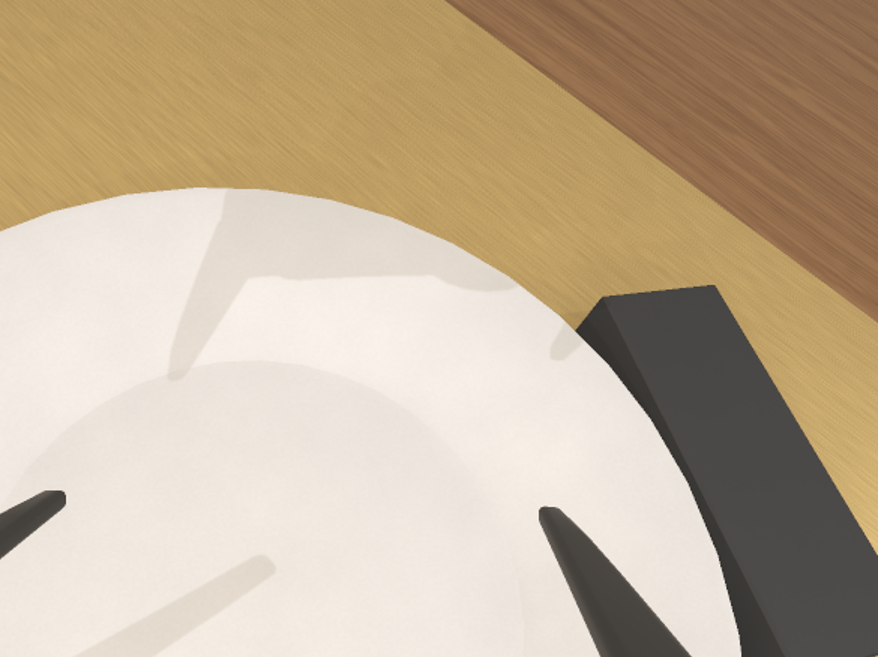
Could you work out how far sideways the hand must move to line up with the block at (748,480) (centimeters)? Right by 11.2 cm.
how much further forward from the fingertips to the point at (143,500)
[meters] 0.031 m.
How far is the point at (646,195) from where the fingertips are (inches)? 8.3 in.
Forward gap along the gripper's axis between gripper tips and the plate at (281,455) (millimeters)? 47 mm.
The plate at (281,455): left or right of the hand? Left.
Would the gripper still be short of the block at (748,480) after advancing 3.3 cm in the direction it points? Yep.
